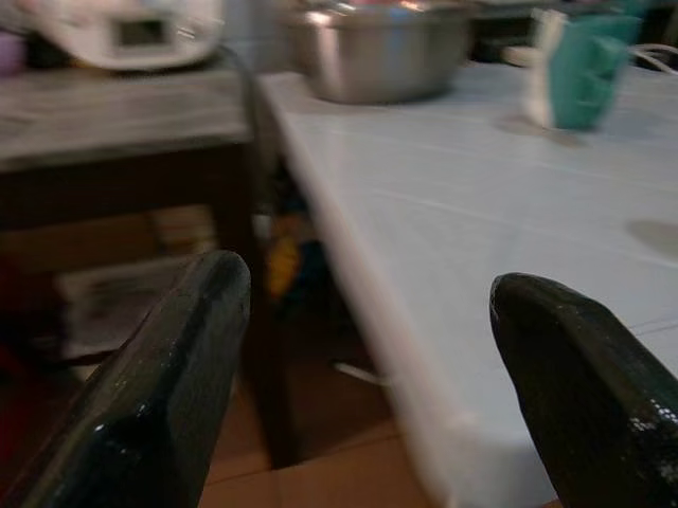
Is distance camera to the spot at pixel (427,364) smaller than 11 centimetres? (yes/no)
No

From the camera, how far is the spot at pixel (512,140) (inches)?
Approximately 17.4 inches

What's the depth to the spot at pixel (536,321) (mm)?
Approximately 82 millimetres

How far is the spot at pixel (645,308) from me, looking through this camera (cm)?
Approximately 21.8 centimetres

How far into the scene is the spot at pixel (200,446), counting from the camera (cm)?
Approximately 7.1 centimetres

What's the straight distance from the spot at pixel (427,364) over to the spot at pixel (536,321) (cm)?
Approximately 12.0 centimetres

